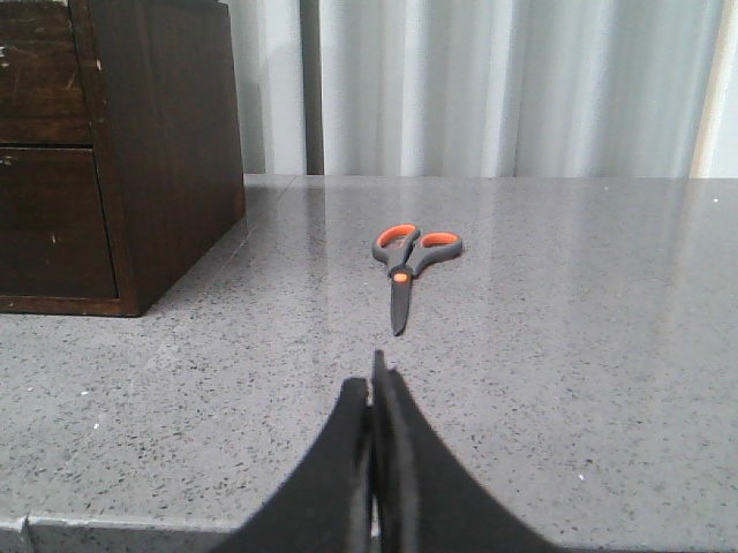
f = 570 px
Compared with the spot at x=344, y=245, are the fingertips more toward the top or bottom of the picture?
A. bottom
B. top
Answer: A
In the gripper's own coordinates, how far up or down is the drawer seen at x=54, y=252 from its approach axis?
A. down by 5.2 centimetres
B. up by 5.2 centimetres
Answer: A
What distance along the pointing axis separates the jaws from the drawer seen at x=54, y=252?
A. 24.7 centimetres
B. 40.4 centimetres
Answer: A
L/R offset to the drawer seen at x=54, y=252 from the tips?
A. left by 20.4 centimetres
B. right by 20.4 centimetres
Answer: A
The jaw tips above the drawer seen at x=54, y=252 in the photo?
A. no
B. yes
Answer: A
